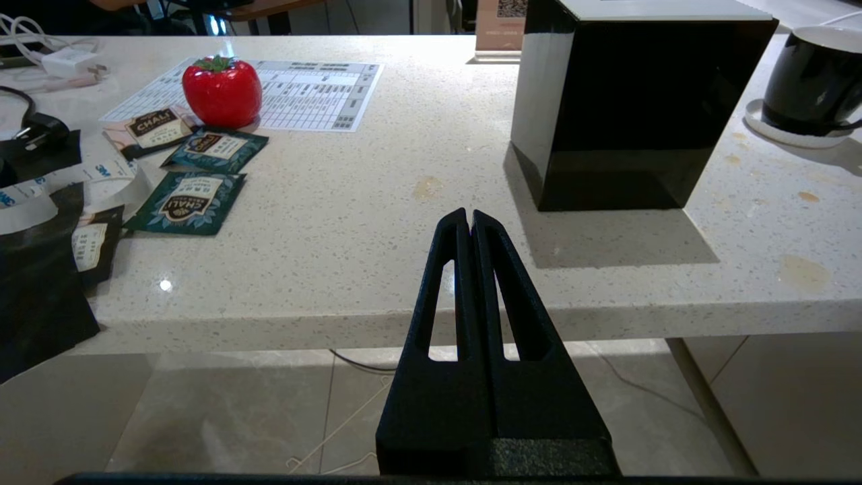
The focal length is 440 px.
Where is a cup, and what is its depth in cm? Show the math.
Pixel: (811, 88)
Edge pixels: (812, 26), (812, 133)
Size in pixels = 133 − 26 = 107 px
Actual size ≈ 11.1 cm
Distance from the camera = focal length × actual size / size in pixels = 440 × 11.1 / 107 = 45.6 cm
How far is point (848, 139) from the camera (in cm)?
49.3
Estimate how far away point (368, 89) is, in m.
0.596
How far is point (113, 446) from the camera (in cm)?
113.5
